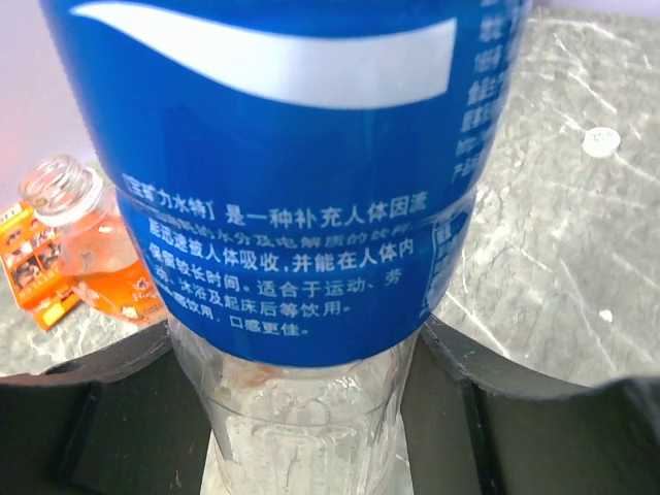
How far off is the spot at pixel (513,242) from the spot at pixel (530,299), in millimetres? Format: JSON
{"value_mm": 56}
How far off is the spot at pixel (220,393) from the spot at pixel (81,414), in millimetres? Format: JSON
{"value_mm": 31}
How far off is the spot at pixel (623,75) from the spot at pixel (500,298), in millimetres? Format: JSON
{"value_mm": 322}
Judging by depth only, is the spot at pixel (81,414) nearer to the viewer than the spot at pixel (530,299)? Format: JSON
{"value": true}
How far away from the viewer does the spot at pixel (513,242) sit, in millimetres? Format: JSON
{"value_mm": 353}
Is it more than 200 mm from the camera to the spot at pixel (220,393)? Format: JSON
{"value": false}
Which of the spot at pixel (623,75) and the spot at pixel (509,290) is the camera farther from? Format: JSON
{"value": "spot at pixel (623,75)"}
